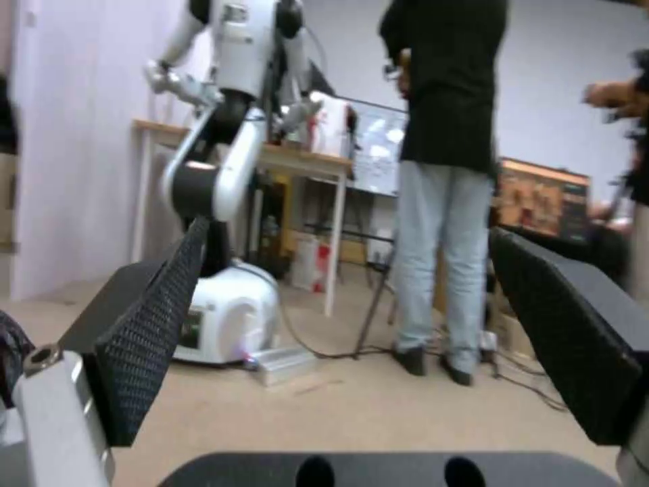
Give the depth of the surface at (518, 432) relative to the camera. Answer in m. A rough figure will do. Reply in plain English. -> The surface at (518, 432) sits about 1.1 meters away.
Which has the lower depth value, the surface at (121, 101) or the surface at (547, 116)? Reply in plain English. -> It looks like the surface at (121, 101) is nearer.
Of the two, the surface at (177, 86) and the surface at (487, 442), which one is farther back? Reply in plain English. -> Looks like the surface at (177, 86).
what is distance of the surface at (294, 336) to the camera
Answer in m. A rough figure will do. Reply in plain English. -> 1.5 meters or so.
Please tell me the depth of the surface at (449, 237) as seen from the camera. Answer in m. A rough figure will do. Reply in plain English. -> Roughly 1.4 meters.
